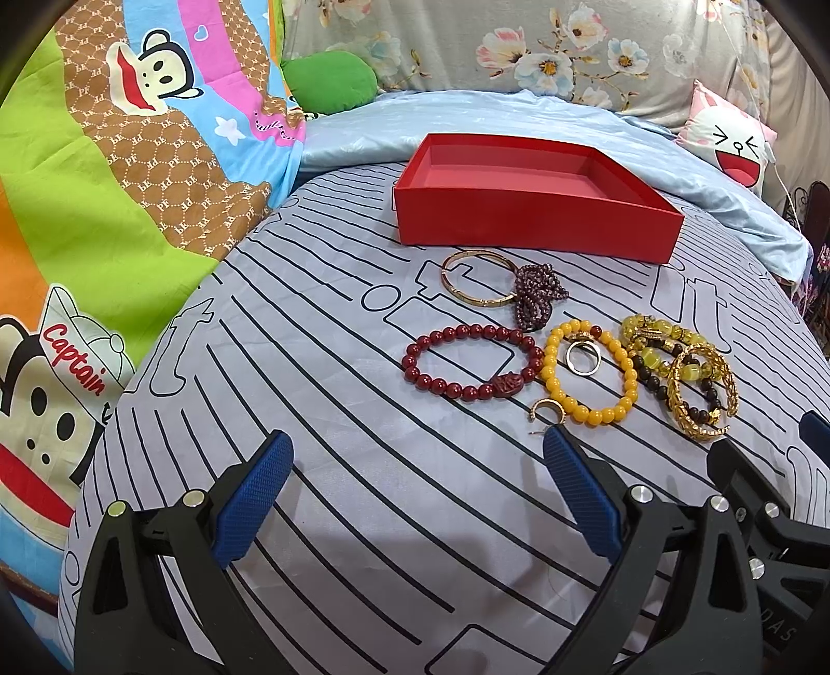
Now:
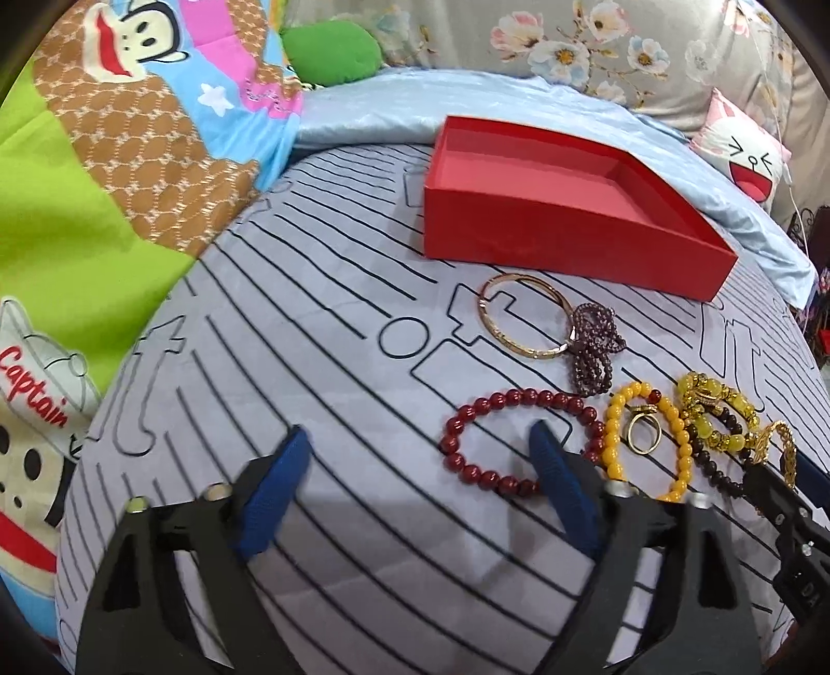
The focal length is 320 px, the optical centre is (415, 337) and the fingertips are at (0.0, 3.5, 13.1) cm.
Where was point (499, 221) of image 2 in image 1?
[456, 210]
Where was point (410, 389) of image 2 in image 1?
[383, 329]
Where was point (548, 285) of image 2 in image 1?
[501, 256]
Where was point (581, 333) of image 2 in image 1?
[522, 285]
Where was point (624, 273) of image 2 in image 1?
[575, 244]
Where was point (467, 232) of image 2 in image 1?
[431, 221]
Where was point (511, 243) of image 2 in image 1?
[471, 227]
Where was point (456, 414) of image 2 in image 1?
[415, 342]
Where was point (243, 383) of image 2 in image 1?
[259, 335]
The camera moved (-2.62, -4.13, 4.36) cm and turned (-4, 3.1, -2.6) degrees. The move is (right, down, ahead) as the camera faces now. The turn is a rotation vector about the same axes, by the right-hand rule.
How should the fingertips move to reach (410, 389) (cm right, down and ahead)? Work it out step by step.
In image 1: (383, 329)
Lens distortion: small
With the camera's turn undone = (383, 329) rotated by (4, -3.1, 2.6) degrees = (366, 305)
Disparity in y = 305 - 389 = -84 px
Pixels from centre = 305 - 337 = -32 px
Depth = (focal length * move down - pixels from centre * move ahead) / disparity = (320 * (-4.13) - (-32) * 4.36) / (-84) = (-1321.6 - (-139.52)) / (-84) = -1182.08 / (-84) = 14.1 cm
Right of the camera = (x - centre x) * depth / focal length = (410 - 415) * 14.1 / 320 = -0.2 cm
Down from the camera = (y - centre y) * depth / focal length = (389 - 337) * 14.1 / 320 = 2.3 cm
From the fingertips = (right, down, depth) - fingertips = (-0.2, 2.3, 14.1) - (0.0, 3.5, 13.1) = (-0.2, -1.2, 1.0) cm
If I closed now, would that point be between the fingertips? maybe
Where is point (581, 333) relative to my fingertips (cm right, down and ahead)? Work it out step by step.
In image 1: (522, 285)
Lens distortion: too large to triangulate
Depth by eye ~ 15.3 cm
Right of the camera ~ 8.8 cm
Down from the camera ~ -0.2 cm
From the fingertips = (right, down, depth) - fingertips = (8.8, -0.2, 15.3) - (0.0, 3.5, 13.1) = (8.8, -3.7, 2.2) cm
If I closed now, would that point be between the fingertips? no
